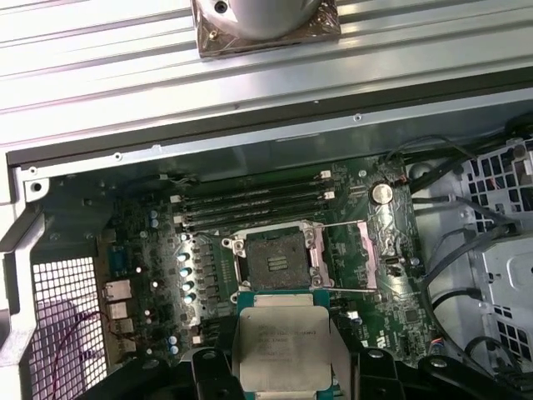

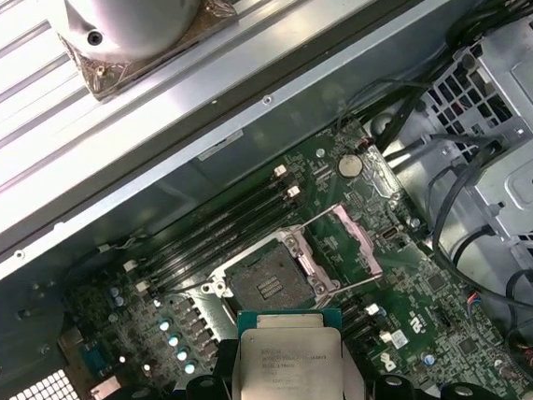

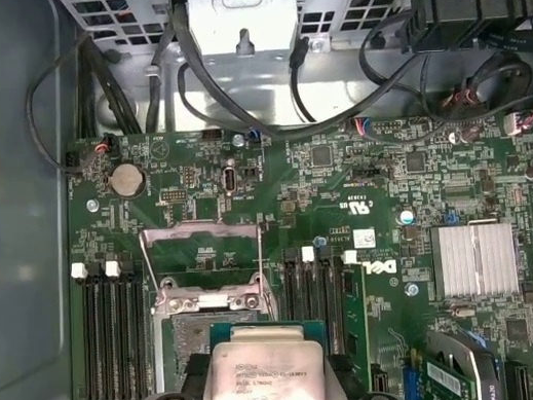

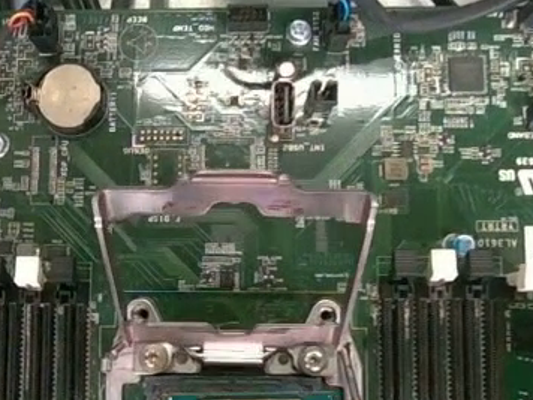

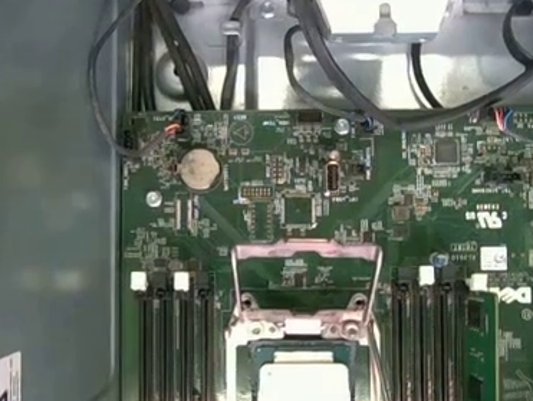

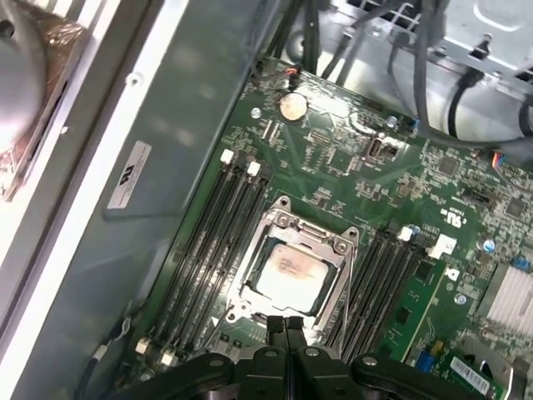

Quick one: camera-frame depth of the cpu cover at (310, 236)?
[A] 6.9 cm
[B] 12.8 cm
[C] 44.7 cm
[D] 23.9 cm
[D] 23.9 cm
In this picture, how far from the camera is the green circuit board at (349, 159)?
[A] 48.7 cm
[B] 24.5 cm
[B] 24.5 cm
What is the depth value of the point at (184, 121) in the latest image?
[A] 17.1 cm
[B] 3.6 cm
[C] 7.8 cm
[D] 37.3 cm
[A] 17.1 cm
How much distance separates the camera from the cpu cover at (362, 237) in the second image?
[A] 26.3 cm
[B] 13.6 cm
[A] 26.3 cm
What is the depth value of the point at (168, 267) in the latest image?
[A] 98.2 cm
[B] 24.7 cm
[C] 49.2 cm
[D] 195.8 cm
[B] 24.7 cm
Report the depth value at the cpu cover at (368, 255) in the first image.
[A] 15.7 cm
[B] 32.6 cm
[B] 32.6 cm
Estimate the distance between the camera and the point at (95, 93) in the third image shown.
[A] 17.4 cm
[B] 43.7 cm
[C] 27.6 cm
[C] 27.6 cm
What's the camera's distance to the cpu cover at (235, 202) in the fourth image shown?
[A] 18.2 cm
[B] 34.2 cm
[A] 18.2 cm
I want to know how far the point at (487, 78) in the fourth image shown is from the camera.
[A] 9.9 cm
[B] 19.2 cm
[B] 19.2 cm
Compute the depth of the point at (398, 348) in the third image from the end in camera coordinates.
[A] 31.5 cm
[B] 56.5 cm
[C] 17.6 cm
[C] 17.6 cm
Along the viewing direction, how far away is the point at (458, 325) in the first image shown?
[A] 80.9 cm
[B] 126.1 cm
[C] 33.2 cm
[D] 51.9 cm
[C] 33.2 cm
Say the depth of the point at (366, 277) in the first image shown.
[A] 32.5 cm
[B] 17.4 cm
[A] 32.5 cm
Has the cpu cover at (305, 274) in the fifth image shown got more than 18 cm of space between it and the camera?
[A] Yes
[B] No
[A] Yes
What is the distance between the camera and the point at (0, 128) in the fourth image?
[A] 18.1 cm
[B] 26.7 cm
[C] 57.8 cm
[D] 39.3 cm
[A] 18.1 cm
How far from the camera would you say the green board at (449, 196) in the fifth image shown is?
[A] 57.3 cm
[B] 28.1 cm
[B] 28.1 cm
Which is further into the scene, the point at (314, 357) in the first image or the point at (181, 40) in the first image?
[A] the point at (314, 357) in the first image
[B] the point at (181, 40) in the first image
[B] the point at (181, 40) in the first image
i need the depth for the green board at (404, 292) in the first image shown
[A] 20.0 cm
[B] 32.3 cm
[B] 32.3 cm
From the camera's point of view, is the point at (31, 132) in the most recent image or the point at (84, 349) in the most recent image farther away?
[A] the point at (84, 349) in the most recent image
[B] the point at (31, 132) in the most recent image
[B] the point at (31, 132) in the most recent image
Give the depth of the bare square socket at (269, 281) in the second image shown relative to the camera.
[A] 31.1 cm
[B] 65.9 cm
[A] 31.1 cm
